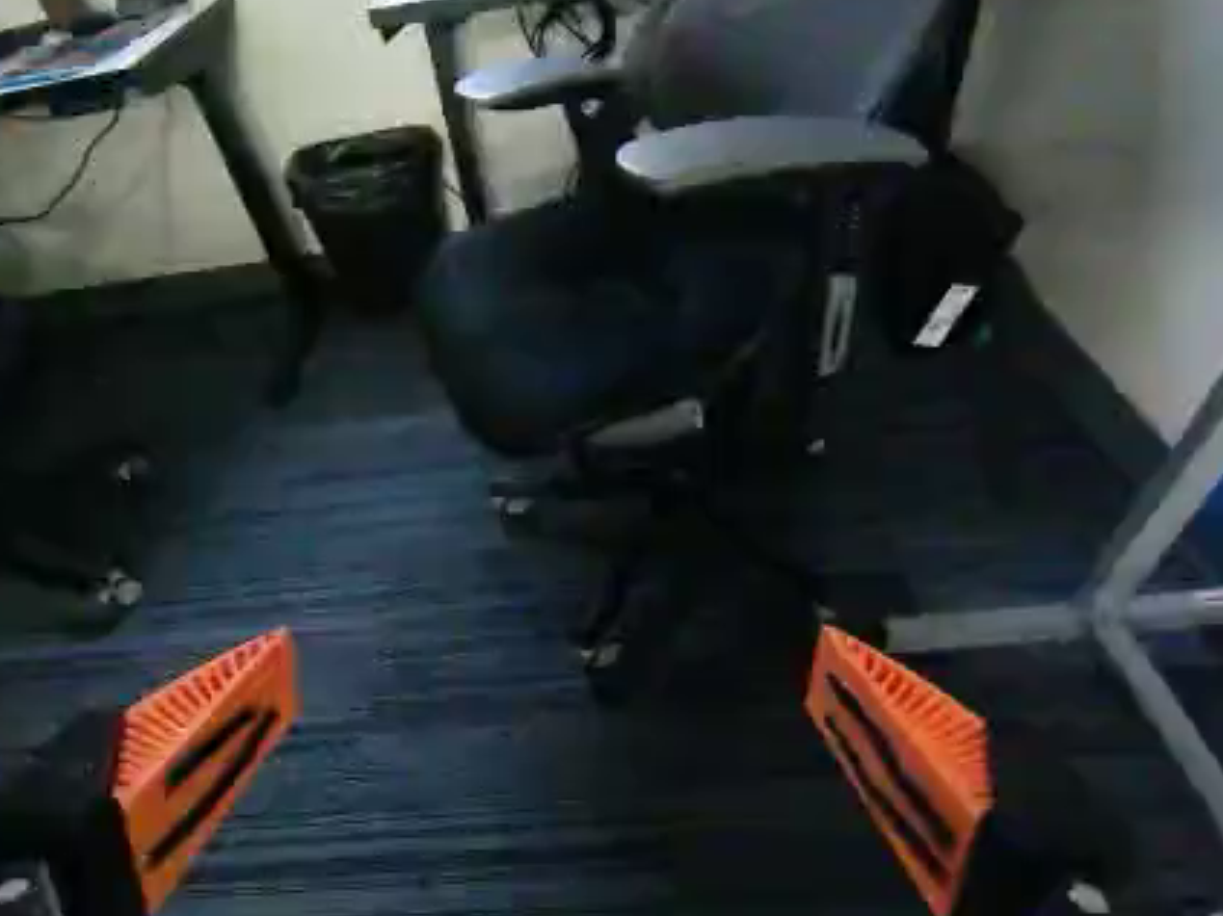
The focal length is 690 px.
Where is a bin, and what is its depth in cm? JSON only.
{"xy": [371, 209], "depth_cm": 169.4}
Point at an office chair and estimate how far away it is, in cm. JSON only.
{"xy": [672, 261], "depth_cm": 86.0}
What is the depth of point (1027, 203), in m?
1.409
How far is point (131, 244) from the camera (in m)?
2.000
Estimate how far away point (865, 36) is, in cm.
64.0
